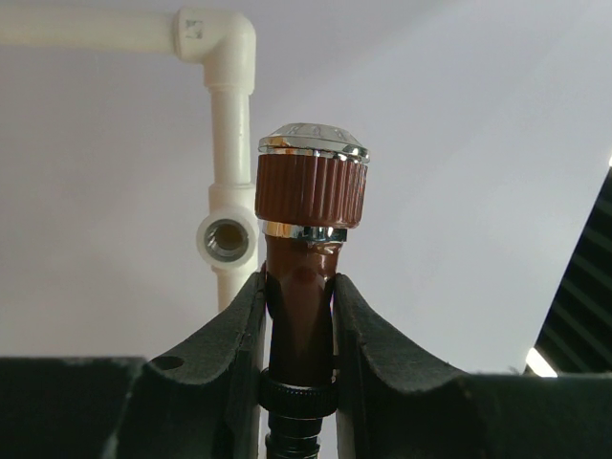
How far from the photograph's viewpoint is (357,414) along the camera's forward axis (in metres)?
0.08

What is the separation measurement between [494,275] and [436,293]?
110mm

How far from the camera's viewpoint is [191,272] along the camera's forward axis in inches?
23.28

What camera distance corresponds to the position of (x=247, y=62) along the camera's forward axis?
0.28 metres

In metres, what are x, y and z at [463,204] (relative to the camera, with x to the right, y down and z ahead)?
(0.242, -0.039, 0.636)

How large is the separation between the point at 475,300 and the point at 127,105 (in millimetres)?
627

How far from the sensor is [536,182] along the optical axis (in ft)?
2.13

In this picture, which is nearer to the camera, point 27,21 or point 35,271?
point 27,21

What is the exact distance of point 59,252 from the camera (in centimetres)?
54.9

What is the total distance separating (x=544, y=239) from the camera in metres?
0.70

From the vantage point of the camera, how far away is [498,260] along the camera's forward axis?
2.299ft

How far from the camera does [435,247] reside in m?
0.66

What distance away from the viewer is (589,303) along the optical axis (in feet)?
3.61

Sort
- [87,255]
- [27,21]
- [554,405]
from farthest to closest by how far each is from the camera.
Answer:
[87,255] → [27,21] → [554,405]

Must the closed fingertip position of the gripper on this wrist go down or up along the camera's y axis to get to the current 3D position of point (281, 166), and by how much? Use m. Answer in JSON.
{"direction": "up", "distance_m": 0.038}

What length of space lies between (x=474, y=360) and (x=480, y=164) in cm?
39.8

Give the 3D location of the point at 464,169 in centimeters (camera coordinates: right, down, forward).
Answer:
(23.4, -8.8, 61.1)

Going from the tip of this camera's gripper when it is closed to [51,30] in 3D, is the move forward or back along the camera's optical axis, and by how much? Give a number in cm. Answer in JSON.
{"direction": "forward", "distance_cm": 11.5}

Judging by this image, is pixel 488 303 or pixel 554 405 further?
pixel 488 303

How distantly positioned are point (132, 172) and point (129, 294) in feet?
0.61

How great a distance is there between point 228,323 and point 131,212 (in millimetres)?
490

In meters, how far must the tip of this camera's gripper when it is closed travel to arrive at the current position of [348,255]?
0.49

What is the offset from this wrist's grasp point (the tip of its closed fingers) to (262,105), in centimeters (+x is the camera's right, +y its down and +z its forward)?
(-5.1, -16.8, 35.0)

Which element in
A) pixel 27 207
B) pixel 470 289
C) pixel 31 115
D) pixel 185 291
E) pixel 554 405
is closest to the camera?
pixel 554 405

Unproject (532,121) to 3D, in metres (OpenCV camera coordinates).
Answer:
(0.330, -0.157, 0.601)

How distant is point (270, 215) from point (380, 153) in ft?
1.52

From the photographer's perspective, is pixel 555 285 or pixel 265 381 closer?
pixel 265 381
